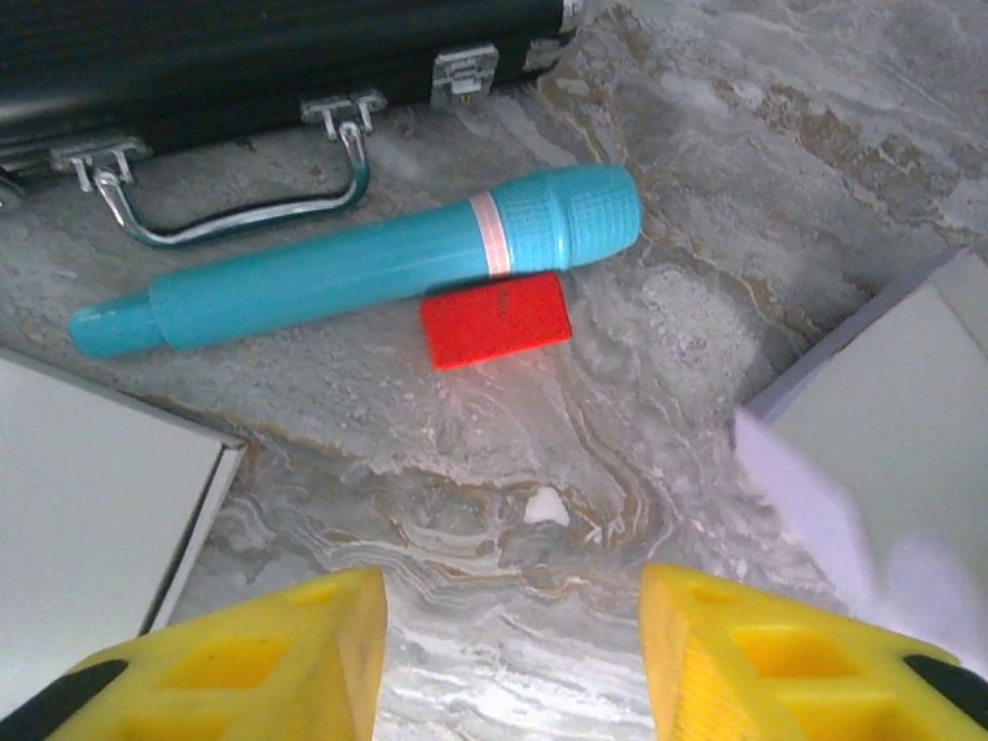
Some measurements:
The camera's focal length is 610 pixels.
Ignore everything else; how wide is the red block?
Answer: 3.2 cm
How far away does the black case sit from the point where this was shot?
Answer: 21.1 cm
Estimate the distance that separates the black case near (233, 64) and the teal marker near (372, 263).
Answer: 8.4 cm
